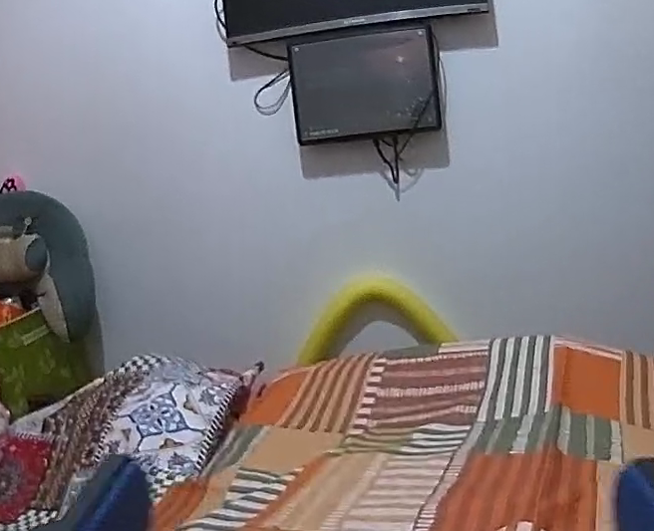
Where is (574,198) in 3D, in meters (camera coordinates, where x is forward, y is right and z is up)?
(1.644, 0.697, 0.196)

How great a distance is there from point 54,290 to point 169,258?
1.255ft

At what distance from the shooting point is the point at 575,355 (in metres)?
0.92

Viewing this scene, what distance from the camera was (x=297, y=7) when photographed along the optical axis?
1.61m

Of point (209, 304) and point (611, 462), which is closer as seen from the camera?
point (611, 462)

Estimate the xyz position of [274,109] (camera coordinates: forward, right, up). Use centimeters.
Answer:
(175.3, -15.5, 45.4)

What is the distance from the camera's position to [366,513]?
622 mm

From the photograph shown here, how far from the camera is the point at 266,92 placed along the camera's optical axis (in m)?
1.75

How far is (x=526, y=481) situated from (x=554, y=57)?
133.6cm

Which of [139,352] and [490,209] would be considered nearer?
[490,209]

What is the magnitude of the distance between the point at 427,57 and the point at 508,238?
22.02 inches

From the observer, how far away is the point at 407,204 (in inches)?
68.39

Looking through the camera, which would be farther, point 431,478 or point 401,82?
point 401,82

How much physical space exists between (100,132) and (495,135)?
121.7 centimetres

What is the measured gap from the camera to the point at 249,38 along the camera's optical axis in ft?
5.41

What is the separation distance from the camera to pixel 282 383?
1101mm

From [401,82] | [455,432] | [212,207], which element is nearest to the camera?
[455,432]

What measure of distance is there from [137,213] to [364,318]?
786mm

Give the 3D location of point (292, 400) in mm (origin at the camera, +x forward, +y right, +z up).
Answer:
(1030, -60, -229)

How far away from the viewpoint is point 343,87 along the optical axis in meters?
1.62

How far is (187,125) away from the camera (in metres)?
1.81

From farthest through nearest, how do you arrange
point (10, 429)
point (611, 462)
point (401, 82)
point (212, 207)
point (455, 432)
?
point (212, 207), point (401, 82), point (10, 429), point (455, 432), point (611, 462)

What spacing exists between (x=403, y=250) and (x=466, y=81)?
0.52 metres
